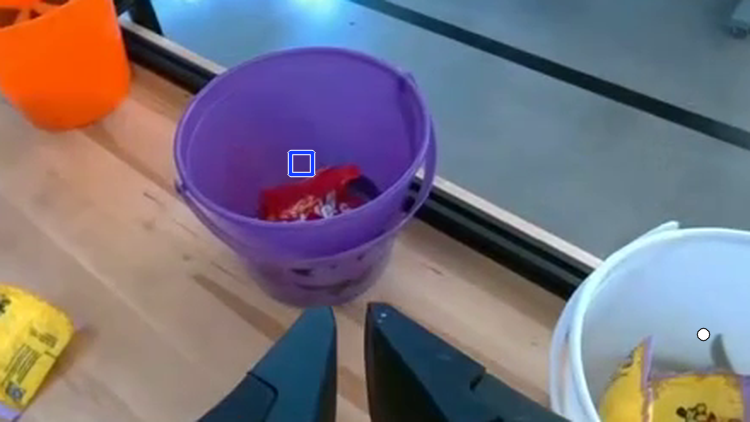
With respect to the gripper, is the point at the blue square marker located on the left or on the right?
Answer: Left, I think.
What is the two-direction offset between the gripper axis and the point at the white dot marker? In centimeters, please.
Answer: Shift 20.3 cm right and 9.9 cm down.
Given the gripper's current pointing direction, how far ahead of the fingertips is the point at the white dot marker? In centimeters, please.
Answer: Looks like 16.0 cm.
